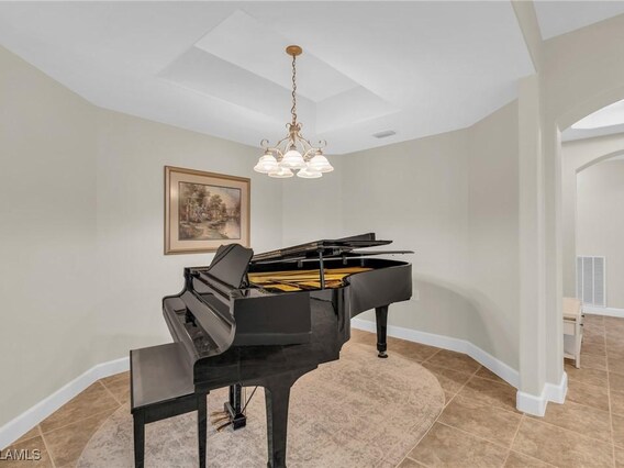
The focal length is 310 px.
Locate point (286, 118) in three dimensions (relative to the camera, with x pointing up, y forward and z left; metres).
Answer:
(1.24, 3.30, 0.27)

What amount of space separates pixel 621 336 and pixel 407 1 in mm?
4877

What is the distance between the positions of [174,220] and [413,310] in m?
3.06

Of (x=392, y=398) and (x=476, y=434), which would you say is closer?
(x=476, y=434)

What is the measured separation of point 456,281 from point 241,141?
10.3 ft

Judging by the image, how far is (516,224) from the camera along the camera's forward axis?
9.05 feet

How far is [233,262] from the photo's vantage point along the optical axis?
1957 millimetres

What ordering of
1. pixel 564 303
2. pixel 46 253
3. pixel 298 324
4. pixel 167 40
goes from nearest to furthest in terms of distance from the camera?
pixel 298 324 → pixel 167 40 → pixel 46 253 → pixel 564 303

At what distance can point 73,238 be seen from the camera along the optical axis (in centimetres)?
264

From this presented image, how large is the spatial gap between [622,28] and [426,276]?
2.70m

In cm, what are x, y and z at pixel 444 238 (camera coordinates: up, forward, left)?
(-6, 367, -159)

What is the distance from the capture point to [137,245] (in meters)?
3.15

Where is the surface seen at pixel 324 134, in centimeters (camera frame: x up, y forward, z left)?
(120, 372, -16)

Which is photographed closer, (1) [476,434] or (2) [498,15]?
(2) [498,15]

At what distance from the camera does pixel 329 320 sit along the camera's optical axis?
5.76ft

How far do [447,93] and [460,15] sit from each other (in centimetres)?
100

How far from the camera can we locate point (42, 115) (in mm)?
2334

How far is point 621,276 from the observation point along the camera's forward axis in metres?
4.70

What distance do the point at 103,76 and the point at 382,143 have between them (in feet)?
9.99

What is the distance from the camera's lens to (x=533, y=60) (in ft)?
6.98

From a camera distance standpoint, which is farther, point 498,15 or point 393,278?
point 393,278

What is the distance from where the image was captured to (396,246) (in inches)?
161

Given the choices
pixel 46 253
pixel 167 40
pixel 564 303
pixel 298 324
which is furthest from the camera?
pixel 564 303
